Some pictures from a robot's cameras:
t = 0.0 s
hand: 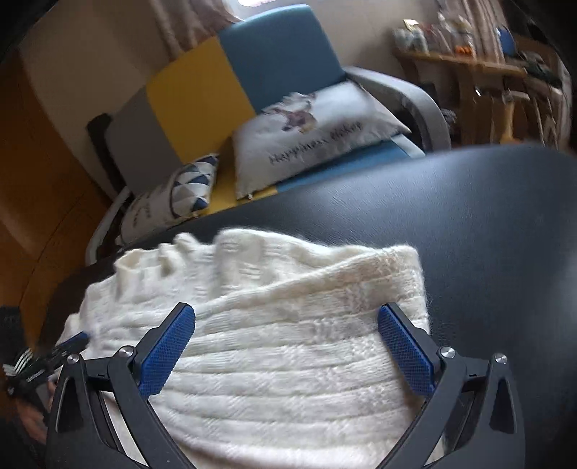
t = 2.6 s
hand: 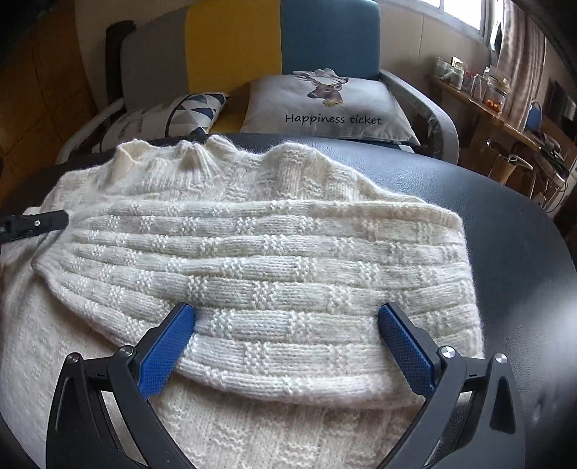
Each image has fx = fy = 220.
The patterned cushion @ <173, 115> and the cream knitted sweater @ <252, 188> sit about 59.6 centimetres from each other.
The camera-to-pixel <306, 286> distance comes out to 11.2 centimetres.
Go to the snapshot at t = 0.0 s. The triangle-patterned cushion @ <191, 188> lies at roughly 65.9 centimetres from the camera.
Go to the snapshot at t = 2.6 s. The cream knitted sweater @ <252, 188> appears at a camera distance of 16.7 centimetres.
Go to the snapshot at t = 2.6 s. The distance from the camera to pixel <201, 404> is 8.1 centimetres.
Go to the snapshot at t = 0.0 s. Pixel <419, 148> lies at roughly 49.2 centimetres from the camera.
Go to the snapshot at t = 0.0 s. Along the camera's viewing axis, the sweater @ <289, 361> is 11.0 centimetres out.
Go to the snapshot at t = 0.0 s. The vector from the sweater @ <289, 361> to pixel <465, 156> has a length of 26.1 centimetres.
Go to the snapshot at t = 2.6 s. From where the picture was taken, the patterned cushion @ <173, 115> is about 53.9 centimetres away.
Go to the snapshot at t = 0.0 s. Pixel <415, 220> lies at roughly 15.6 centimetres from the camera.
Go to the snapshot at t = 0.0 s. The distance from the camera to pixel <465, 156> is 17.2 centimetres.
